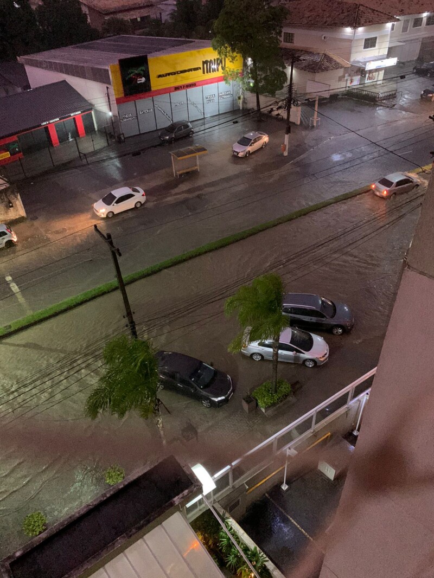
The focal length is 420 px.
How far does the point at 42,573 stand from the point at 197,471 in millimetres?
3159

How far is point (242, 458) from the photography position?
29.9 feet

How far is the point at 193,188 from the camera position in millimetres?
23578

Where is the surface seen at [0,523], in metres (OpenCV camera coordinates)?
(-5.34, 5.80, 10.29)

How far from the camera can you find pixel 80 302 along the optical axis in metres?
16.4

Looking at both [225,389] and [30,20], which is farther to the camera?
[30,20]

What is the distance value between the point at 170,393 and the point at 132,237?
9.32 meters

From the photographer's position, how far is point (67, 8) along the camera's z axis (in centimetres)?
4012

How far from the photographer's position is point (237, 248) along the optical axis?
1903 cm

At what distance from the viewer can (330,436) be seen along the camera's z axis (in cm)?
1111

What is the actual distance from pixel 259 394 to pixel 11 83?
36.7 meters

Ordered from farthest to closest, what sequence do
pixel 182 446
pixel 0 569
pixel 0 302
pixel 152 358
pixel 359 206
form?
1. pixel 359 206
2. pixel 0 302
3. pixel 182 446
4. pixel 152 358
5. pixel 0 569

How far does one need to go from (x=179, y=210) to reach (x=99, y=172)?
750cm

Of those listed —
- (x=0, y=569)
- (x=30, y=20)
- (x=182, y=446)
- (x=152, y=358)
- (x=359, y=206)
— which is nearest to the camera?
(x=0, y=569)

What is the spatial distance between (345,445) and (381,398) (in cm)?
917

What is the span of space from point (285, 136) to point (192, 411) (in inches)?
795

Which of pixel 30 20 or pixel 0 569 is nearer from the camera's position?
pixel 0 569

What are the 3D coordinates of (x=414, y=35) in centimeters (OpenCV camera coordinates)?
(1915, -2462, 4041)

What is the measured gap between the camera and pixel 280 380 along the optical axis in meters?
12.8

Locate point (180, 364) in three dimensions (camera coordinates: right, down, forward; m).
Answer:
(-1.12, 2.32, 12.78)

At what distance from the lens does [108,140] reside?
2938 centimetres

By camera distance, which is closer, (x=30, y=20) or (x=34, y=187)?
(x=34, y=187)

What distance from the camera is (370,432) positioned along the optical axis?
9.05 feet
